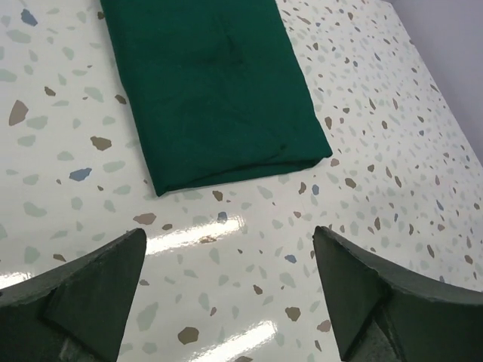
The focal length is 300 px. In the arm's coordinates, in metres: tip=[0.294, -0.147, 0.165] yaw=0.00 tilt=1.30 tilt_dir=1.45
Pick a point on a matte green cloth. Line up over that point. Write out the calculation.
Matte green cloth: at (212, 77)
Going straight down, the gripper lands at: (167, 272)
Gap right in the picture: about 0.022 m
Gap up in the picture: about 0.222 m
Picture right, in the arm's axes = (cos(yaw), sin(yaw)) = (cos(0.00), sin(0.00)) = (1.000, 0.000)
Picture up, in the arm's axes = (-sin(yaw), cos(yaw)) = (0.000, 1.000)
Move = gap right * picture right + gap up * picture up = 0.022 * (1.000, 0.000) + 0.222 * (0.000, 1.000) = (0.022, 0.222) m
Target = tip + move = (0.294, -0.147) + (0.022, 0.222) = (0.316, 0.075) m
Length of the move = sqrt(0.022^2 + 0.222^2) = 0.223 m
Lined up to begin with (within 0.02 m)? 0.223 >= 0.02, so no
